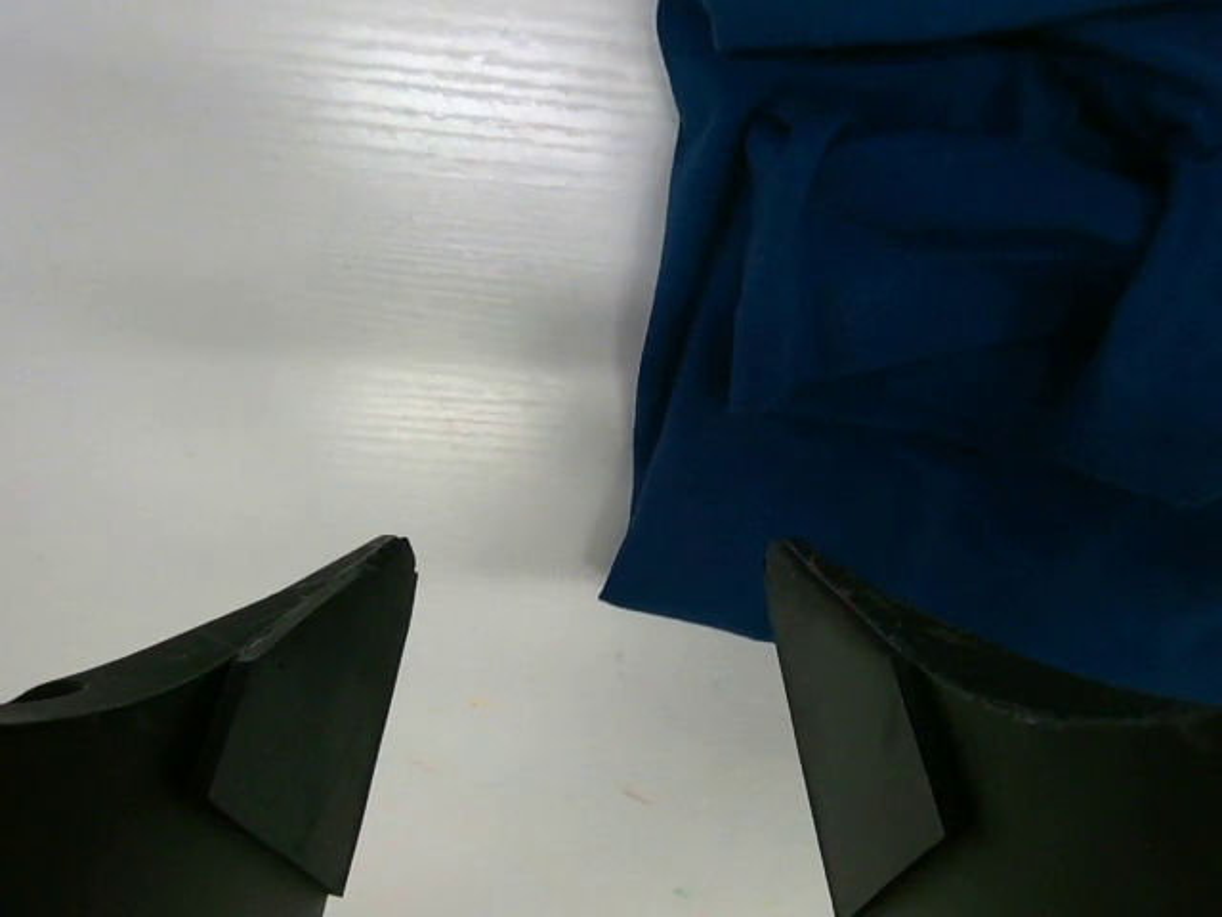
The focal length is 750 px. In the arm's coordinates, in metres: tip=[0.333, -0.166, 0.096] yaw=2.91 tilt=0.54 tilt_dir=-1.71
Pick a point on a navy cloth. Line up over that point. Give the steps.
Navy cloth: at (930, 362)
Spot straight below the gripper: (612, 429)
Offset right in the picture ≈ 0.084 m
Offset up in the picture ≈ 0.026 m
Picture right, in the arm's axes = (cos(yaw), sin(yaw)) = (cos(2.91), sin(2.91)) = (-0.973, 0.230)
Picture up, in the arm's axes = (-sin(yaw), cos(yaw)) = (-0.230, -0.973)
Move = offset right * picture right + offset up * picture up = 0.084 * (-0.973, 0.230) + 0.026 * (-0.230, -0.973) = (-0.088, -0.006) m
New position = tip + move = (0.333, -0.166) + (-0.088, -0.006) = (0.245, -0.172) m
Length of the move = sqrt((-0.088)^2 + (-0.006)^2) = 0.088 m
Lined up already (within 0.02 m)? 0.088 >= 0.02, so no
